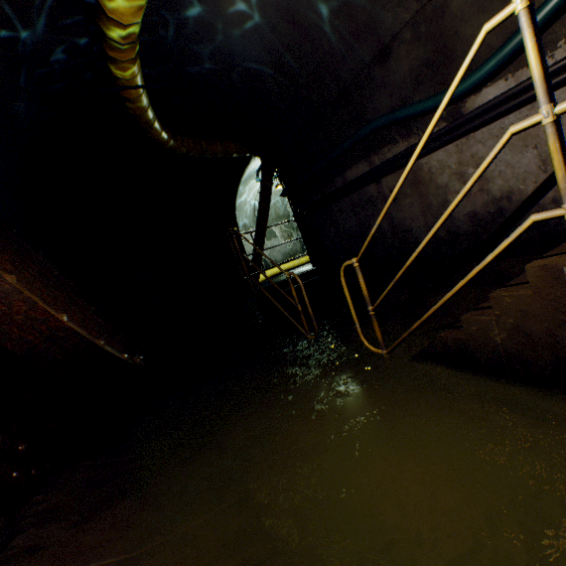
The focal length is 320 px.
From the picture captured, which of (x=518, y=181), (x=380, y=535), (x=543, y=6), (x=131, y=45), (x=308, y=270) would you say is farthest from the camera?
(x=308, y=270)

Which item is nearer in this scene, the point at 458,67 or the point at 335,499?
the point at 335,499

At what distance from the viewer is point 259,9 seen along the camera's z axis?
3935 millimetres

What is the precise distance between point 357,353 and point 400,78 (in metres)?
3.08

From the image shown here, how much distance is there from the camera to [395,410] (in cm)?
255

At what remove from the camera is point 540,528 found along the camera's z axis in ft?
4.44

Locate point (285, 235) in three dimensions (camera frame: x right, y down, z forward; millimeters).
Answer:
(166, -2506, 17141)

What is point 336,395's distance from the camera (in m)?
3.13

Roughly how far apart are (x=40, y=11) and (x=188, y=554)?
509 centimetres

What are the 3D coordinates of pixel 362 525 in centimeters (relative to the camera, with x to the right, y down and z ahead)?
(43, 130, 167)

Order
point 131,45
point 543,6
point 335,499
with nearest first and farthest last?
point 335,499
point 543,6
point 131,45

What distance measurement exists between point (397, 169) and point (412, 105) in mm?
761

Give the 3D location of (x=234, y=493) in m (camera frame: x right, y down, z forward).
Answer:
(-0.31, 1.39, 2.08)

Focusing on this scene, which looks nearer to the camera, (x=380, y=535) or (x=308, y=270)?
(x=380, y=535)

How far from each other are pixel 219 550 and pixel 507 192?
3.61 metres

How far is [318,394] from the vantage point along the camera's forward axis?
10.8 feet

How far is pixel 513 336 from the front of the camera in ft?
6.40

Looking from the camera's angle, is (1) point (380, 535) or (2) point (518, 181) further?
(2) point (518, 181)

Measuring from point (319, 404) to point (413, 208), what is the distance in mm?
2647

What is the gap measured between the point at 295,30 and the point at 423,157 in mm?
2261

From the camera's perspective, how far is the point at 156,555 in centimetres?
173

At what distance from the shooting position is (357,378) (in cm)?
331

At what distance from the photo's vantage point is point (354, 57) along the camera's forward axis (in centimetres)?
378
